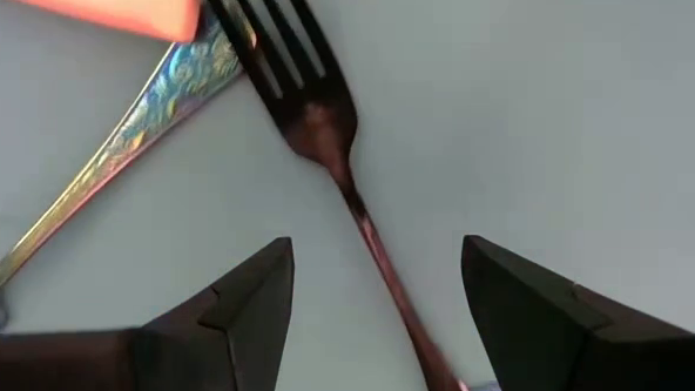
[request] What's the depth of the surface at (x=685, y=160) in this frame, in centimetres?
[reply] It's roughly 12.5 centimetres from the lens.
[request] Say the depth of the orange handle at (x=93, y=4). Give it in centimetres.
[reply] About 9.8 centimetres from the camera.
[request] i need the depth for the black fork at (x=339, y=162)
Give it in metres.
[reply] Roughly 0.123 metres.
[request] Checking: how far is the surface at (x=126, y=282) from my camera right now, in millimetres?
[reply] Estimated at 137 millimetres.
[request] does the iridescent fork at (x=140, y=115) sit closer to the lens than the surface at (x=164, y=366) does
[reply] nope
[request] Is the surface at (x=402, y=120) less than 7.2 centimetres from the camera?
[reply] nope
